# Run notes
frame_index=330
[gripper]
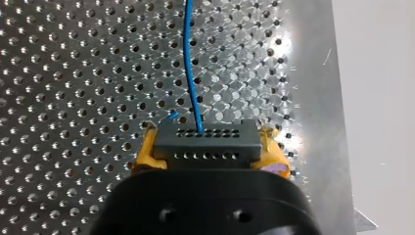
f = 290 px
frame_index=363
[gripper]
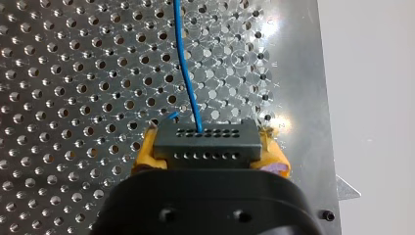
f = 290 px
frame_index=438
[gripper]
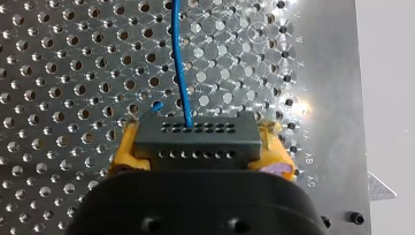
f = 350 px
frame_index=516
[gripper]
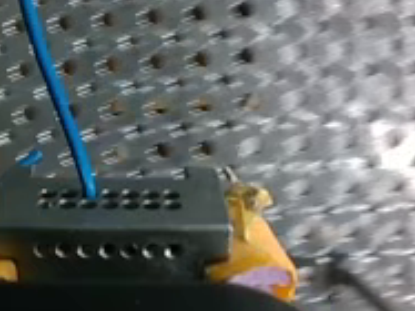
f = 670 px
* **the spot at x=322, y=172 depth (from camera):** 309 millimetres
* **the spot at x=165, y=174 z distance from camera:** 306 millimetres
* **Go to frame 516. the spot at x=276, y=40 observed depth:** 302 millimetres
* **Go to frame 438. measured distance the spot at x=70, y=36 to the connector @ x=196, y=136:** 202 millimetres
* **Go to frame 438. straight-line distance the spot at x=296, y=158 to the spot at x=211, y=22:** 136 millimetres
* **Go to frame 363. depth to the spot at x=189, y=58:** 281 millimetres
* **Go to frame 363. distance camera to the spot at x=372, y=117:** 313 millimetres
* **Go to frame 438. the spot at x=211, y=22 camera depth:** 284 millimetres
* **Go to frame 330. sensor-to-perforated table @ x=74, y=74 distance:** 304 millimetres
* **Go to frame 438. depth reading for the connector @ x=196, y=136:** 123 millimetres
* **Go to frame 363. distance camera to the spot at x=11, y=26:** 266 millimetres
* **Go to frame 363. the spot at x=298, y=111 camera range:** 295 millimetres
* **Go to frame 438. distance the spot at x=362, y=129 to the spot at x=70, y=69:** 251 millimetres
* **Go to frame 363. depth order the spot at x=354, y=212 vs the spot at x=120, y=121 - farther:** the spot at x=354, y=212
